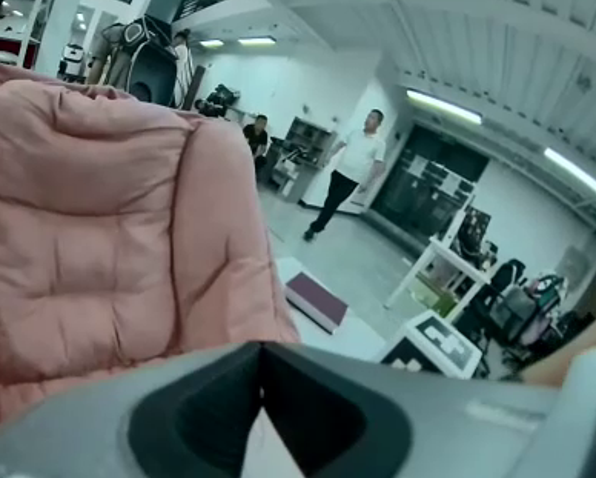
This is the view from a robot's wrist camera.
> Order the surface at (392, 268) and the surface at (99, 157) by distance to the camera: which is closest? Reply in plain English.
Of the surface at (392, 268) and the surface at (99, 157), nearest the camera position is the surface at (99, 157).
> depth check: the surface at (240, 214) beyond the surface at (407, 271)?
Nope.
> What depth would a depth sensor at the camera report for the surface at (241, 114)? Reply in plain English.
From where the picture was taken, the surface at (241, 114) is about 3.94 m away.
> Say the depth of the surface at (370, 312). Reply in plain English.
The estimated depth of the surface at (370, 312) from the camera is 2.08 m.
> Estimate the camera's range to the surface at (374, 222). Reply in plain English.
From the viewpoint of this photo, the surface at (374, 222) is 4.96 m away.
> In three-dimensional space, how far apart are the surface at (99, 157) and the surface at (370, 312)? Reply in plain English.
The distance of the surface at (99, 157) from the surface at (370, 312) is about 2.21 m.
